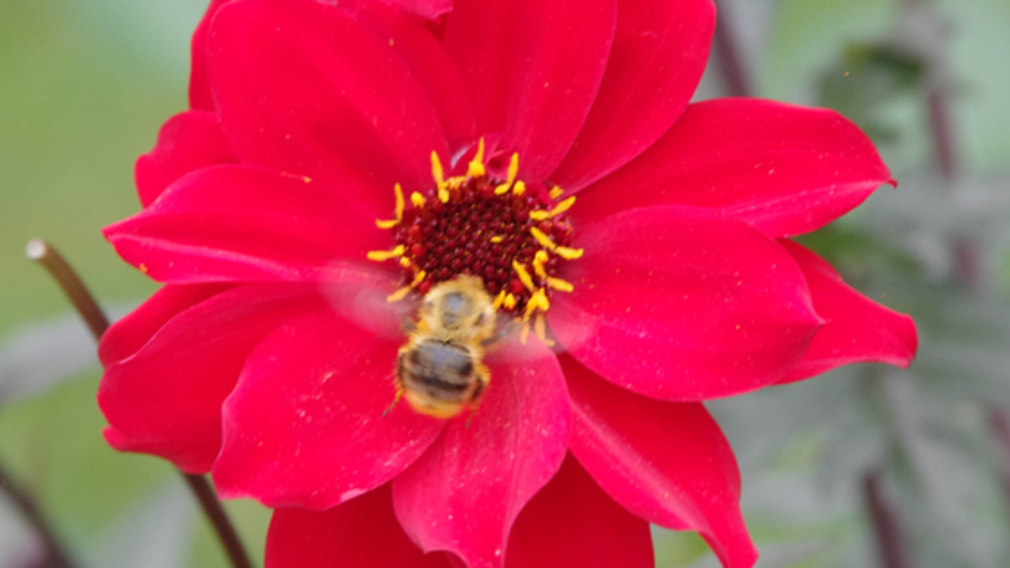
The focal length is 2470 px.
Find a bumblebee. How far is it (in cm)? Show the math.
Pixel: (448, 348)
Opposite edges: (428, 415), (469, 276)
Size in the image = √((469 - 428)² + (415 - 276)²) = 145 px
Real size ≈ 1.3 cm
Depth = focal length · real size / size in the image = 2470 · 1.3 / 145 = 22.1 cm
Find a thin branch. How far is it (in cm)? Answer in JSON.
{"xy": [724, 17], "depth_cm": 29.6}
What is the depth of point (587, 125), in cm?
22.5
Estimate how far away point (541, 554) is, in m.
0.214
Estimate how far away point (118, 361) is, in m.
0.212
